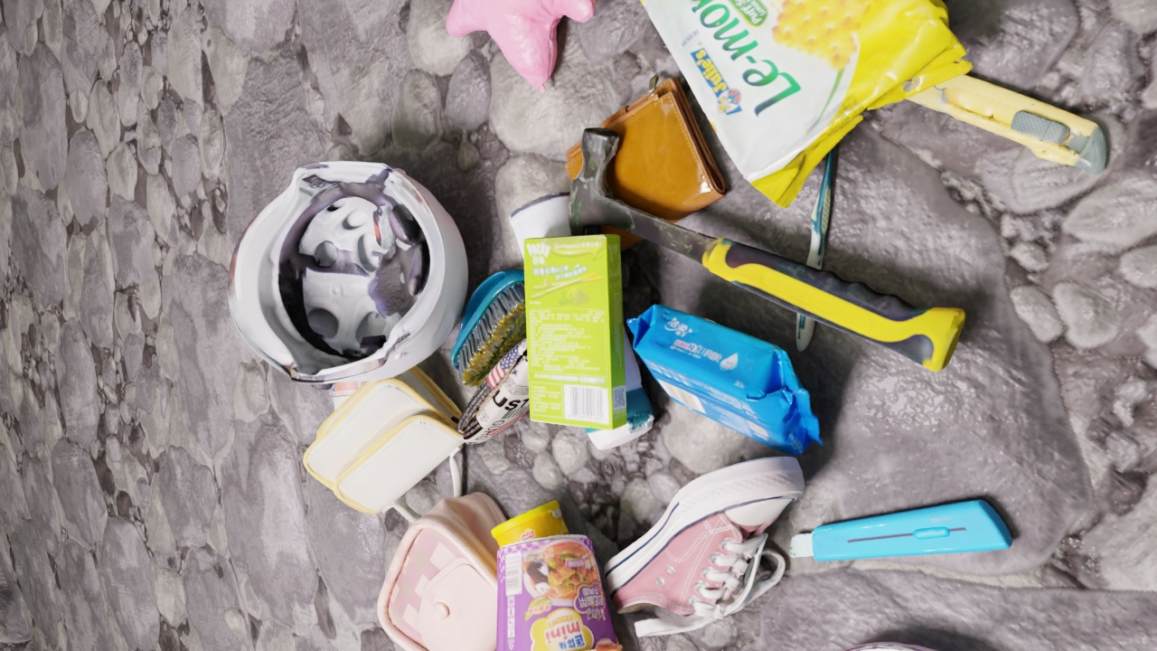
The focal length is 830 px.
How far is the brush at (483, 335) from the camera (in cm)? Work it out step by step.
Opposite edges: (520, 269), (468, 386)
Actual size parallel to the image plane: about 12.7 cm
Size in the image = sqrt((520 - 468)^2 + (386 - 269)^2) = 128 px
Distance from the camera = focal length * actual size / size in the image = 830 * 12.7 / 128 = 82.4 cm
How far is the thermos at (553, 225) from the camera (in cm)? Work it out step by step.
Opposite edges: (537, 198), (626, 444)
Actual size parallel to the image plane: about 23.2 cm
Size in the image = sqrt((626 - 537)^2 + (444 - 198)^2) = 262 px
Distance from the camera = focal length * actual size / size in the image = 830 * 23.2 / 262 = 73.5 cm
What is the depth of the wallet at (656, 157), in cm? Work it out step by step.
Opposite edges: (633, 101), (687, 216)
Actual size parallel to the image plane: about 10.6 cm
Size in the image = sqrt((687 - 633)^2 + (216 - 101)^2) = 127 px
Distance from the camera = focal length * actual size / size in the image = 830 * 10.6 / 127 = 69.3 cm
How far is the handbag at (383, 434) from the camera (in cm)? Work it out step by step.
Opposite edges: (311, 443), (465, 443)
Actual size parallel to the image plane: about 16.9 cm
Size in the image = 465 - 311 = 154 px
Distance from the camera = focal length * actual size / size in the image = 830 * 16.9 / 154 = 91.1 cm
